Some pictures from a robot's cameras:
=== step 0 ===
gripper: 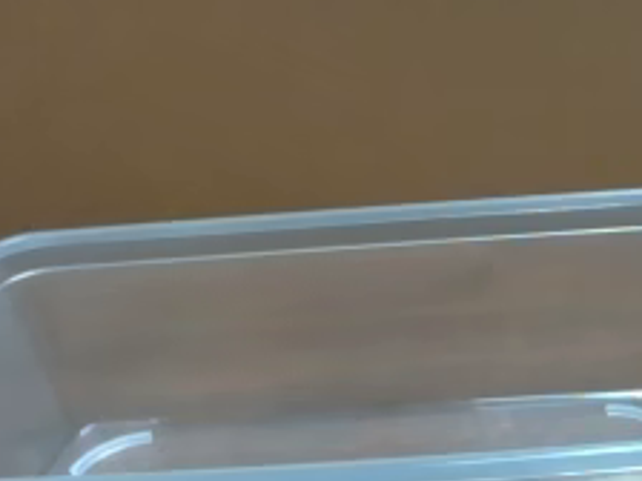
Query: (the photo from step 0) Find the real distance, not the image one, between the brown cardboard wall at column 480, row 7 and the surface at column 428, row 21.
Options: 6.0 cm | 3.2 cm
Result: 3.2 cm
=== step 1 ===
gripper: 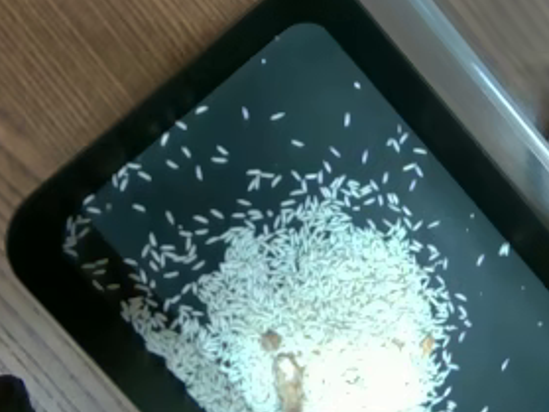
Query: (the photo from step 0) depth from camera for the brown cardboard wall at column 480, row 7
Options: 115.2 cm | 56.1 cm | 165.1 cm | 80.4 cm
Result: 56.1 cm
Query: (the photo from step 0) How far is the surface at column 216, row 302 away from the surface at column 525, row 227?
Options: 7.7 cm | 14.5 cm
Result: 14.5 cm
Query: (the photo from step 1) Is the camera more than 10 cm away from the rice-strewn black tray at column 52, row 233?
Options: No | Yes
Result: Yes
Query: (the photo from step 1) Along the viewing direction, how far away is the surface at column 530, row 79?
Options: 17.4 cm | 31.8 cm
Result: 31.8 cm
